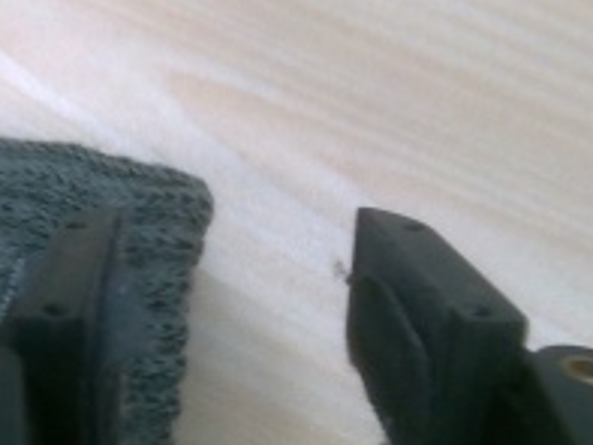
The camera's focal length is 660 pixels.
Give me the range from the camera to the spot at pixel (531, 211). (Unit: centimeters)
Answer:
Around 17.5cm.
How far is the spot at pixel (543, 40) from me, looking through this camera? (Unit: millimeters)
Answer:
Around 186mm.
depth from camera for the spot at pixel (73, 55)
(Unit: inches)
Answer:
Around 6.9in.
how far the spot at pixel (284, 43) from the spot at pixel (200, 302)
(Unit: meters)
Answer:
Around 0.075m.
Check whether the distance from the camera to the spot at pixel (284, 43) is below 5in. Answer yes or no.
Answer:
No.
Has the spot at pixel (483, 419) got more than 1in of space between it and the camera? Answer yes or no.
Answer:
Yes.
